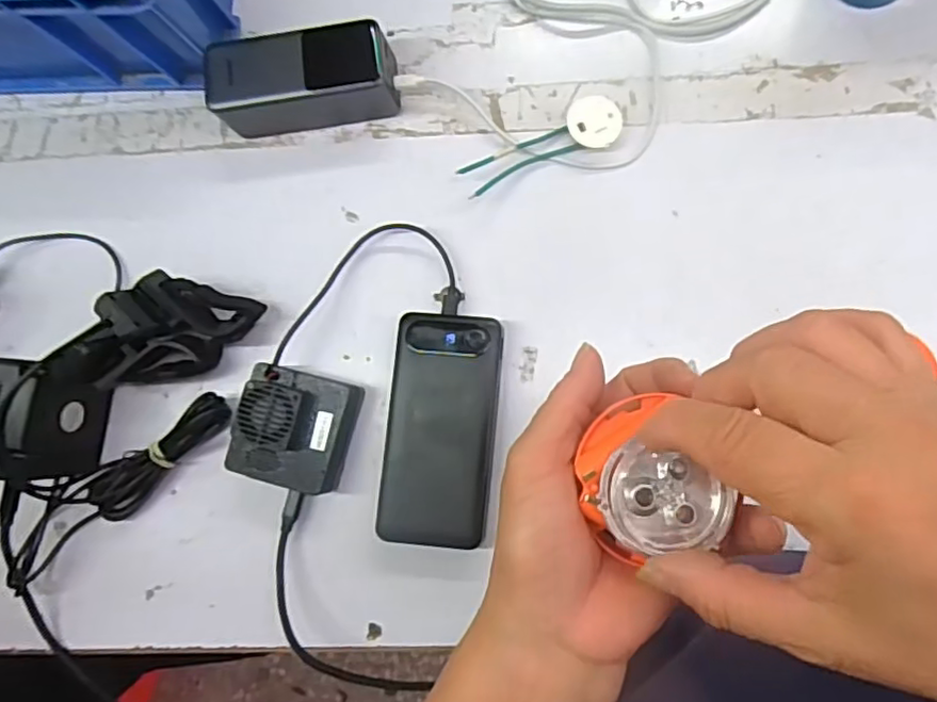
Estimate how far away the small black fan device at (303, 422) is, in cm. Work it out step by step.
Endpoints: (234, 412), (349, 446)
Actual span ~ 8.4 cm
Span in pixels = sqrt((349 - 234)**2 + (446 - 412)**2) = 120 px
Focal length ~ 650 px
Depth = focal length * actual span / span in pixels = 650 * 8.4 / 120 = 45.5 cm
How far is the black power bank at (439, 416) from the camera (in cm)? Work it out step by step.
Endpoints: (452, 315), (428, 547)
Actual span ~ 16.4 cm
Span in pixels = sqrt((452 - 428)**2 + (547 - 315)**2) = 233 px
Depth = focal length * actual span / span in pixels = 650 * 16.4 / 233 = 45.8 cm
